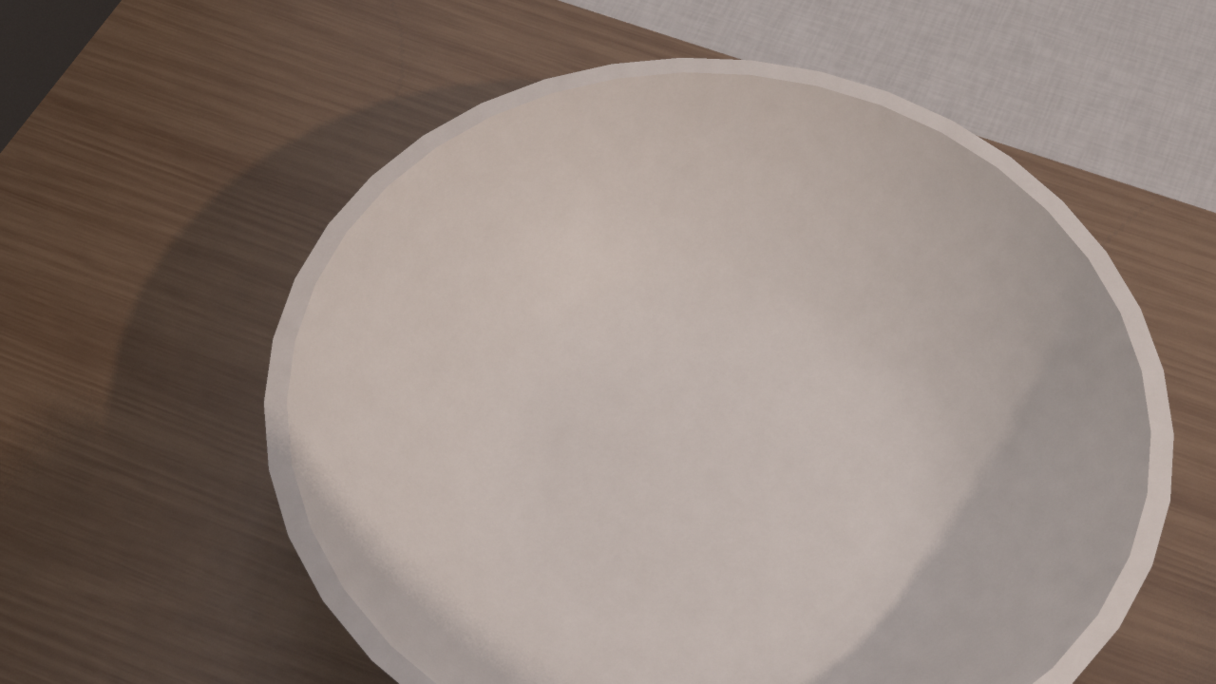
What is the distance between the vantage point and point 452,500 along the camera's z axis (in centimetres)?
31.0

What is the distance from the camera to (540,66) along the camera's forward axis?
37.0 centimetres

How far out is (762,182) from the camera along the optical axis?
0.332 meters

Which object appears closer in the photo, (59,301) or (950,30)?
(59,301)

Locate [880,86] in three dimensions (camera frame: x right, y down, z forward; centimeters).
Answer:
(20.3, -19.0, 162.8)

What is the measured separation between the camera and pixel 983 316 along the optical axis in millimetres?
320

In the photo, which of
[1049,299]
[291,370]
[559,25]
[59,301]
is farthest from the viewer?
[559,25]

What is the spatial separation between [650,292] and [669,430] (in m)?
0.024

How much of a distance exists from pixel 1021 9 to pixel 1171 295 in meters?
1.379

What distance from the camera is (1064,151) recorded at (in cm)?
159.5

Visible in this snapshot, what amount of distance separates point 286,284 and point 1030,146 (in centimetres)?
131.3

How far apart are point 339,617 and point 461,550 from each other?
1.51 inches

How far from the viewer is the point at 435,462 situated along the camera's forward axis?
0.312 metres

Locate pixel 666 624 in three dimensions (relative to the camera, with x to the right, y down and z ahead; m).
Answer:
(0.008, 0.039, 0.302)

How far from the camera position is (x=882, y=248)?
1.079ft

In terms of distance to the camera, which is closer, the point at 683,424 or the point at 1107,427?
the point at 1107,427

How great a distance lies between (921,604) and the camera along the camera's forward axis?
0.304 metres
